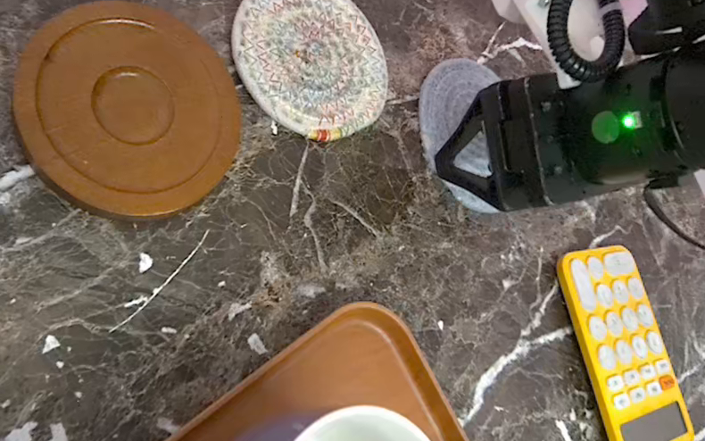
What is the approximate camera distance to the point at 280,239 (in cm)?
33.5

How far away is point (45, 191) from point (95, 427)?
102 mm

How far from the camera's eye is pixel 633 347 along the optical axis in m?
0.441

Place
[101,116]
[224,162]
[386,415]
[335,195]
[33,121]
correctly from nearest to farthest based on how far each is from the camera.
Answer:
[386,415] → [33,121] → [101,116] → [224,162] → [335,195]

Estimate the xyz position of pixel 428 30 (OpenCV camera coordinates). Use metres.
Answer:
(0.056, -0.132, 0.435)

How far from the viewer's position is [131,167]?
0.292 m

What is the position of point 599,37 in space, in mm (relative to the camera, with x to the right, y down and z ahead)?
(127, -89, 303)

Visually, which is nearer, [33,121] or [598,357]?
[33,121]

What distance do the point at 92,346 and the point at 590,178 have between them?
0.845ft

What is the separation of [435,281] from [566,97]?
0.132 meters

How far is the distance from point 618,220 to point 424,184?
0.200m

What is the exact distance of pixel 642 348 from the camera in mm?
446

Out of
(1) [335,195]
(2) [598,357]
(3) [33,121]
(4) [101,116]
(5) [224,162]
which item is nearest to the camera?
(3) [33,121]

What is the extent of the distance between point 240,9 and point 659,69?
228mm

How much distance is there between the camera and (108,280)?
11.18 inches

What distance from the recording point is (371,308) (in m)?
0.337

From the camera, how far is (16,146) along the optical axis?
277 mm

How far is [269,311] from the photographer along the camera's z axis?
32.1 centimetres

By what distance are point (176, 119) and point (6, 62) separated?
8.1 centimetres

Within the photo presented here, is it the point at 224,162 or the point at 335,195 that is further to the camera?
the point at 335,195

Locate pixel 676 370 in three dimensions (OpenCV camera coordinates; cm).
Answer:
(25.9, 11.1, 48.5)

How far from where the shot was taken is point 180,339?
0.295 metres

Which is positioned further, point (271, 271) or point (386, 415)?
point (271, 271)
